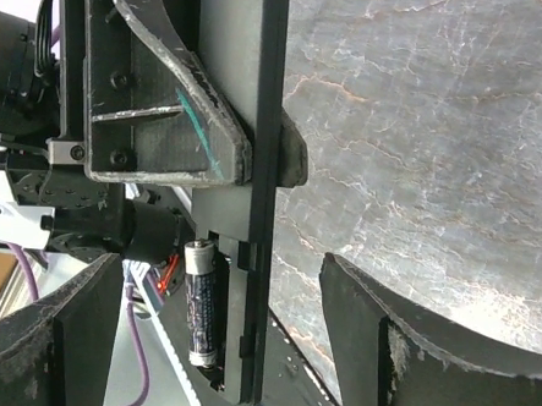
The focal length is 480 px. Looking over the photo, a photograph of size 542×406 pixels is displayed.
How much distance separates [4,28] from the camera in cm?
23.1

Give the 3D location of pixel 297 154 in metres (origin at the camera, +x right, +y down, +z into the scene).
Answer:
(0.007, -0.014, 0.137)

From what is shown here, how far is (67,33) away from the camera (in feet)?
0.604

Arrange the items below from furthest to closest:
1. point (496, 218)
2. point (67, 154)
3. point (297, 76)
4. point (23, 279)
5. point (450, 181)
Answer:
point (23, 279), point (297, 76), point (450, 181), point (496, 218), point (67, 154)

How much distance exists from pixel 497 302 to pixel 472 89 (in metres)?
0.139

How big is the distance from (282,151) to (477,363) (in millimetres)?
83

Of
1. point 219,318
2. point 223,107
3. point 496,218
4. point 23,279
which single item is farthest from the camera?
point 23,279

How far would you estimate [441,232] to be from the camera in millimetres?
322

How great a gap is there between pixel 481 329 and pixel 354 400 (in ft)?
0.682

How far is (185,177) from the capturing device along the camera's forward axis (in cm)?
14.5

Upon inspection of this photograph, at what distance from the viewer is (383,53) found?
0.386 meters

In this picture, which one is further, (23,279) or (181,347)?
(23,279)

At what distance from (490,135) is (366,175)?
0.295 feet

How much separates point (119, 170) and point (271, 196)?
7.1cm

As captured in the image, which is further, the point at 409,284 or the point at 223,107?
the point at 409,284

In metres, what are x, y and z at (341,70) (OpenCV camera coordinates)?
(0.059, -0.112, 0.412)

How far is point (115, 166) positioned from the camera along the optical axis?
0.180 meters

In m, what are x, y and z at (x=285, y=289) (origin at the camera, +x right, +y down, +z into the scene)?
(0.012, 0.072, 0.401)

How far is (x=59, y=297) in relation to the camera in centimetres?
10.3

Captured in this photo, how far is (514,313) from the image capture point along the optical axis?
0.925ft

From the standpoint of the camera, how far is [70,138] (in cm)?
18.7

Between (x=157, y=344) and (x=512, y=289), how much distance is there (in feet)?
1.154

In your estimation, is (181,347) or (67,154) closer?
(67,154)
